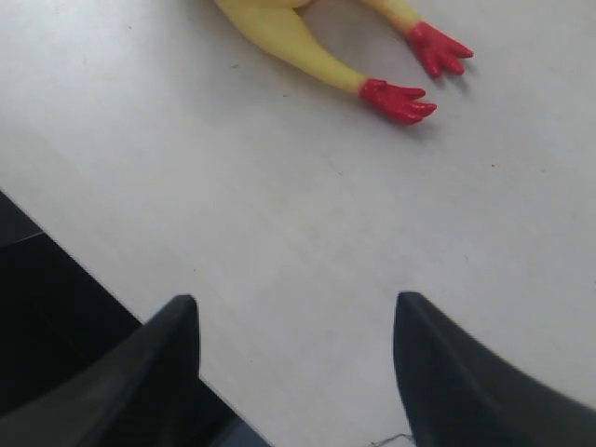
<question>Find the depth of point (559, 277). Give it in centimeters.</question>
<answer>That's 28 centimeters.</answer>
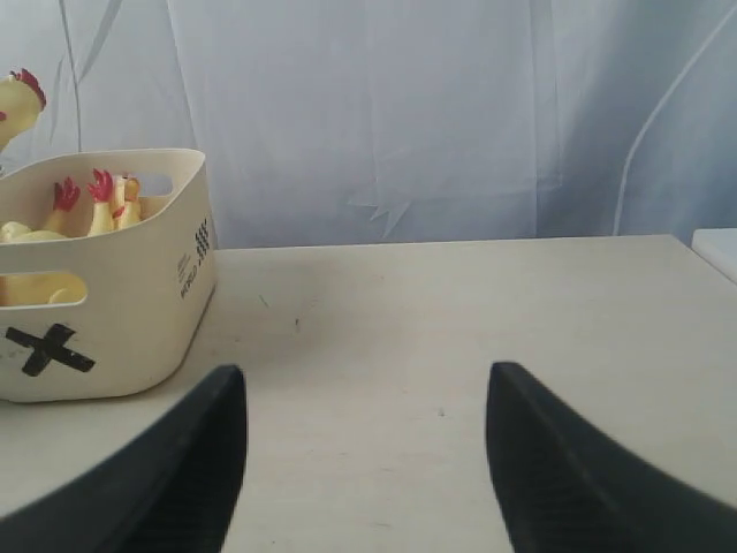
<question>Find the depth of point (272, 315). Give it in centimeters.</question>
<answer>That's 55 centimeters.</answer>
